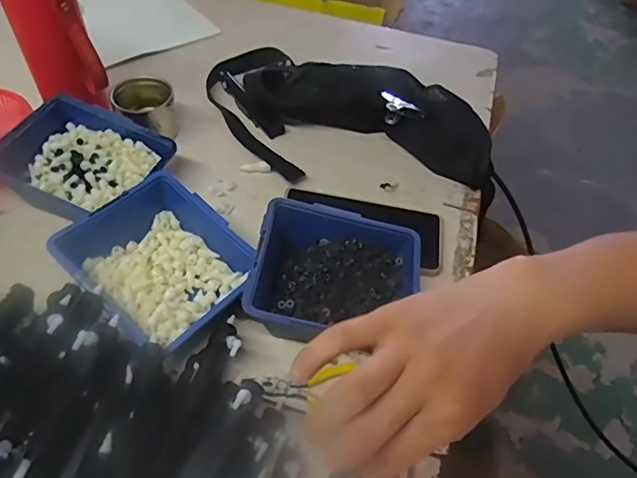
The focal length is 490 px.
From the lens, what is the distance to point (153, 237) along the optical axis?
1.474 ft

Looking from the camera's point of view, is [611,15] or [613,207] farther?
[611,15]

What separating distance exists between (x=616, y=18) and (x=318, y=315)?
2.37 m

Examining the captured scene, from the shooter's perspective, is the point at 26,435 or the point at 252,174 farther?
the point at 252,174

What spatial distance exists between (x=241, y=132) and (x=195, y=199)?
16.6 centimetres

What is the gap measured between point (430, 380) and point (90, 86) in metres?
0.46

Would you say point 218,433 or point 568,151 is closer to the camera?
point 218,433

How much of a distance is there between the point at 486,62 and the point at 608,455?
890 millimetres

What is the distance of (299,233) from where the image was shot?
0.45 meters

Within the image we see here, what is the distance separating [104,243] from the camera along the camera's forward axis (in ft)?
1.41

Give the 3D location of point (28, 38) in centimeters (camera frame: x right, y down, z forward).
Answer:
(-27.7, -19.2, 47.0)

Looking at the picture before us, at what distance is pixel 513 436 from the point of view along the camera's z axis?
3.584 feet

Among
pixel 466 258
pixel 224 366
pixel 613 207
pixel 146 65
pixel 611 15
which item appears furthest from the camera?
pixel 611 15

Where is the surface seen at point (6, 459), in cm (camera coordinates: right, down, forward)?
(-18.7, 13.2, 29.4)

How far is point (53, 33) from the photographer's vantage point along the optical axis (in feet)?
1.52

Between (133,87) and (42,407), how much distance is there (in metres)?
0.35

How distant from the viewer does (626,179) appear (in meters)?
1.58

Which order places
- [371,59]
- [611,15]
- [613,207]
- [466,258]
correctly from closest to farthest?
[466,258], [371,59], [613,207], [611,15]

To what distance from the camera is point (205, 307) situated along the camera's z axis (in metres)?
0.42

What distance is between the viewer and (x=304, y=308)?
1.346ft

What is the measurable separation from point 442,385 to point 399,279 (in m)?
0.22

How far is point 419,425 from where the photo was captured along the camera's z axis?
8.43 inches

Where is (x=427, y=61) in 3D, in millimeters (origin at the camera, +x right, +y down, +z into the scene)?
(157, -256, 707)
